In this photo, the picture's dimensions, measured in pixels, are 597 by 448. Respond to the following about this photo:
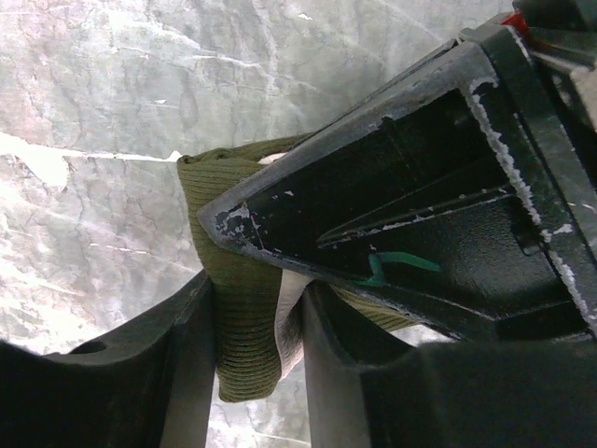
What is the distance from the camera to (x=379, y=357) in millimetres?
71

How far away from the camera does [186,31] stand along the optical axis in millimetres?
121

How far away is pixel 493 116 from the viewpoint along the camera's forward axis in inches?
2.66

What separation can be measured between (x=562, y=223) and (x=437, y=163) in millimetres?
24

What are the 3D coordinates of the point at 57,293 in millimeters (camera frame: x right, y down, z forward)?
(-92, 27, 149)

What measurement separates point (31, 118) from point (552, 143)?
13.8cm

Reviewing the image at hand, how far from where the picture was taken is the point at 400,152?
8.6cm

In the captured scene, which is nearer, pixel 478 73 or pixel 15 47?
pixel 478 73

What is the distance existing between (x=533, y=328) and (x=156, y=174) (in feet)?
0.388

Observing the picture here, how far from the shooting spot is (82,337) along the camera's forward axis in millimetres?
160

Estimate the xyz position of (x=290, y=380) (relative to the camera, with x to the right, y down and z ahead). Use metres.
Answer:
(-0.004, 0.075, 0.194)

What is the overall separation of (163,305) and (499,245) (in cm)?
7.9

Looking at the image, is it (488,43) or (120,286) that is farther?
(120,286)

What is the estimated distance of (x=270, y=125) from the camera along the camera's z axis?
13.9cm

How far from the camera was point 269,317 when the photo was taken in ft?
0.409

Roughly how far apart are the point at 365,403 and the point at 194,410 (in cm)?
6.7

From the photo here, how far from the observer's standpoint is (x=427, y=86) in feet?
0.233

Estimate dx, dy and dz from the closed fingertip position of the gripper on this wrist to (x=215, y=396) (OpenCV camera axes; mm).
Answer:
(-25, 63, 40)

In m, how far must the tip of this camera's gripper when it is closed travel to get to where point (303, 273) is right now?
0.041

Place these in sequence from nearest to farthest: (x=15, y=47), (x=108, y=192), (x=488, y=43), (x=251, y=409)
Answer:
(x=488, y=43) < (x=15, y=47) < (x=108, y=192) < (x=251, y=409)

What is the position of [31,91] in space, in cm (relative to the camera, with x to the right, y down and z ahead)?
(-8.2, -4.1, 11.9)

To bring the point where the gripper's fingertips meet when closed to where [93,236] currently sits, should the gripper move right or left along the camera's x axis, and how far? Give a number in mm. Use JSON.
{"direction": "left", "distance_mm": 60}

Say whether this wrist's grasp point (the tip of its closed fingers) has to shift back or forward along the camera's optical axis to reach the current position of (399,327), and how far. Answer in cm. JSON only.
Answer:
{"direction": "forward", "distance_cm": 2.4}

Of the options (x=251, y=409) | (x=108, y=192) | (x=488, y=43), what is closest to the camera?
(x=488, y=43)

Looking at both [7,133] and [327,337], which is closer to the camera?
[327,337]

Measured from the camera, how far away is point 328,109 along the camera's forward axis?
140mm

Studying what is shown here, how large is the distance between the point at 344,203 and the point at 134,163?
0.078 meters
